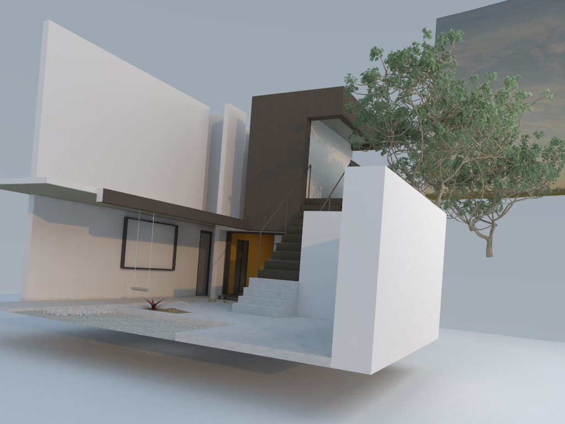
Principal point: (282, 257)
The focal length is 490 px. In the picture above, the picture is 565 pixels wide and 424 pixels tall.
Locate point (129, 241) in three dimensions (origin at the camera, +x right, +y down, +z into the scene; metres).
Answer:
(-3.86, -0.42, 12.33)

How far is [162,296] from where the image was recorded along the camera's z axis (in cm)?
1355

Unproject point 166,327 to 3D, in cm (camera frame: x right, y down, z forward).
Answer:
(-192, 114, 804)

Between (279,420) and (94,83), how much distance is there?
29.8ft

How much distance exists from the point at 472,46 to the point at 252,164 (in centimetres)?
1506

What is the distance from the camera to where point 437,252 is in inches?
340

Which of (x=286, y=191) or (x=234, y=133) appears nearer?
(x=286, y=191)

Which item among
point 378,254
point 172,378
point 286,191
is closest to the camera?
point 378,254

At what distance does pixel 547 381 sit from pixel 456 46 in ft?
61.9

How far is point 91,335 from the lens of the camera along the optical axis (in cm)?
1050

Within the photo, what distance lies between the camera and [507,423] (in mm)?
6179

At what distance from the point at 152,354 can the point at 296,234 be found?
479cm

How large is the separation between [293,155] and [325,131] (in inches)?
66.4

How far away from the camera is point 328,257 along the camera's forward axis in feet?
33.1

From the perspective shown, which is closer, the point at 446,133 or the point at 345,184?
the point at 345,184

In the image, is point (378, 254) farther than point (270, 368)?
No

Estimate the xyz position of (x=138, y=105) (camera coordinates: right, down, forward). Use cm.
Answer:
(-366, -387, 1235)

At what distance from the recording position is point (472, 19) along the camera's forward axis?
2270cm

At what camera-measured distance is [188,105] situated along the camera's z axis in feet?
46.2

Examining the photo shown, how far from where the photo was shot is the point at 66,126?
10.5 metres

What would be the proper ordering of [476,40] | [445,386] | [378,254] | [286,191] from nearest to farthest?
[378,254]
[445,386]
[286,191]
[476,40]

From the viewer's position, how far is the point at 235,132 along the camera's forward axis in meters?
14.8

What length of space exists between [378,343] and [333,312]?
4326mm
